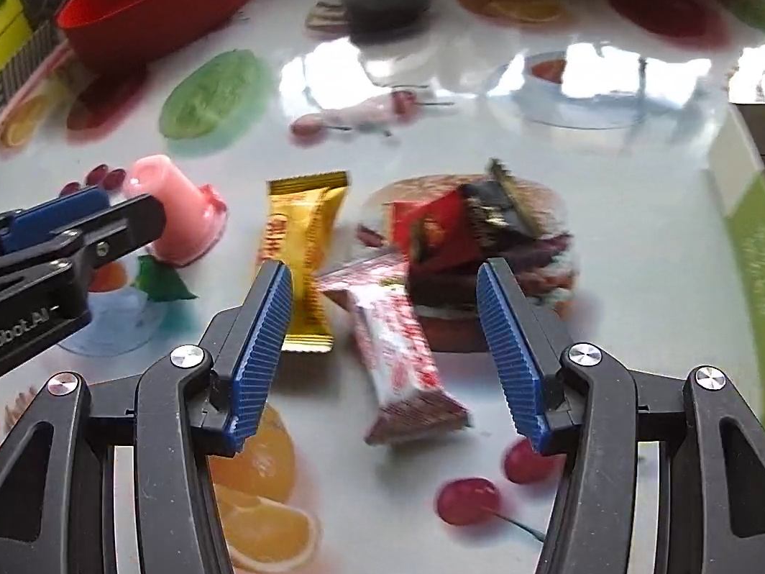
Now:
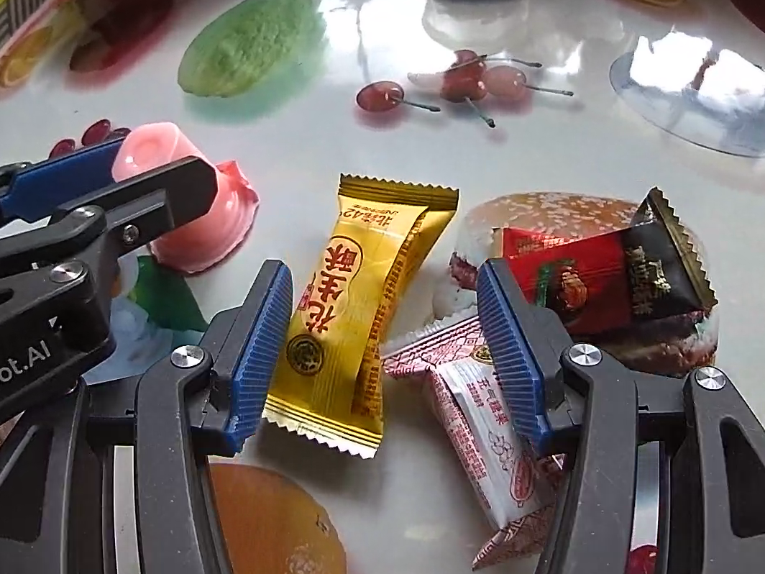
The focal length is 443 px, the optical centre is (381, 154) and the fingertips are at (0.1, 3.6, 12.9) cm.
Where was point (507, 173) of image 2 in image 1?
[401, 166]
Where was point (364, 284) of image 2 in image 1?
[294, 235]
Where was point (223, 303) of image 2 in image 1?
[217, 297]
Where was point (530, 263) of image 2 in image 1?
[408, 222]
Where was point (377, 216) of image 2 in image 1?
[300, 198]
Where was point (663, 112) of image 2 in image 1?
[530, 106]
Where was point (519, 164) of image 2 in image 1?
[411, 159]
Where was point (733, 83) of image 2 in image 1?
[598, 74]
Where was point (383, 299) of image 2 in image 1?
[305, 247]
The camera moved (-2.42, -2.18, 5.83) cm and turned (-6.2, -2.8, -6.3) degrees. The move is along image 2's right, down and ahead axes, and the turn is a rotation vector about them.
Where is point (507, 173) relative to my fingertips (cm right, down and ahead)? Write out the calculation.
Same point in image 1: (401, 166)
Lens distortion: small
With the camera's turn undone = (401, 166) rotated by (6.2, 2.8, 6.3) degrees = (424, 121)
Disparity in x = 424 - 507 = -83 px
Pixels from centre = 424 - 381 = 43 px
Depth = (focal length × move right - pixels from centre × move ahead) / disparity = (443 × (-2.42) - 43 × 5.83) / (-83) = (-1072.06 - 250.69) / (-83) = -1322.75 / (-83) = 15.9 cm
Right of the camera ≈ 4.7 cm
Down from the camera ≈ 0.7 cm
From the fingertips = (right, down, depth) - fingertips = (4.7, 0.7, 15.9) - (0.1, 3.6, 12.9) = (4.6, -2.9, 3.0) cm
Between the fingers? no
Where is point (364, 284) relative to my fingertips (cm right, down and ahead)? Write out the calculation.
Same point in image 1: (294, 235)
Lens distortion: small
With the camera's turn undone = (294, 235) rotated by (6.2, 2.8, 6.3) degrees = (312, 177)
Disparity in y = 177 - 284 = -107 px
Pixels from centre = 177 - 154 = 23 px
Depth = (focal length × move down - pixels from centre × move ahead) / disparity = (443 × (-2.18) - 23 × 5.83) / (-107) = (-965.74 - 134.09) / (-107) = -1099.83 / (-107) = 10.3 cm
Right of the camera = (x - centre x) × depth / focal length = (364 - 381) × 10.3 / 443 = -0.4 cm
Down from the camera = (y - centre y) × depth / focal length = (284 - 154) × 10.3 / 443 = 3.0 cm
From the fingertips = (right, down, depth) - fingertips = (-0.4, 3.0, 10.3) - (0.1, 3.6, 12.9) = (-0.5, -0.6, -2.6) cm
Between the fingers? maybe
